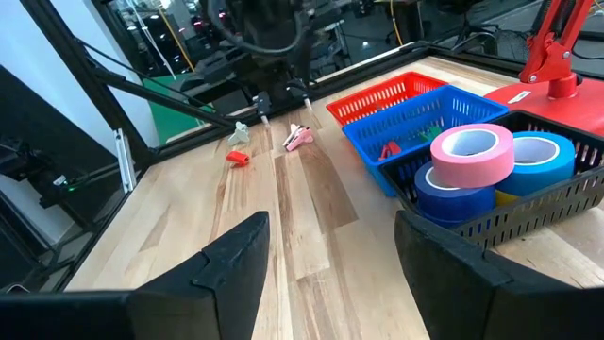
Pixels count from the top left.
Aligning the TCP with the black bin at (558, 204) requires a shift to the right.
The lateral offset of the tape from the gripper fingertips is 0.125 m right.
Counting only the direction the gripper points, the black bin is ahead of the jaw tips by 0.106 m.
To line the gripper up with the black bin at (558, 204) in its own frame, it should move 0.175 m right and 0.048 m down.
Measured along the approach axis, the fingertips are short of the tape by 0.118 m.
